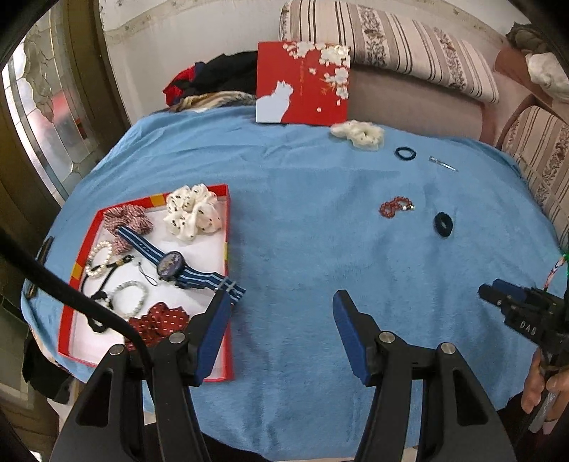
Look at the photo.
How far off is the metal hair clip seen at column 443, row 164 from whoever took this picture? No need to be exact.
Approximately 40 centimetres

Need depth of the blue striped watch seen at column 171, row 265 from the camera. No need to be exact.
Approximately 24 centimetres

Give the depth of the white cat seen at column 277, row 105 relative to the camera. No need to be exact.
Approximately 48 centimetres

which is deeper the point at column 231, row 183 or the white scrunchie seen at column 359, row 133
The white scrunchie seen at column 359, row 133

What is the distance between the camera and the point at column 378, row 161? No need to be exact.
Approximately 40 centimetres

distance from camera to the point at column 188, row 229? No need to be exact.
Approximately 26 centimetres

what is distance of the point at column 248, row 420 to the camera
No need to be exact.
Approximately 15 centimetres

Estimate depth: the point at column 434, row 267. No need to be exact.
Approximately 25 centimetres

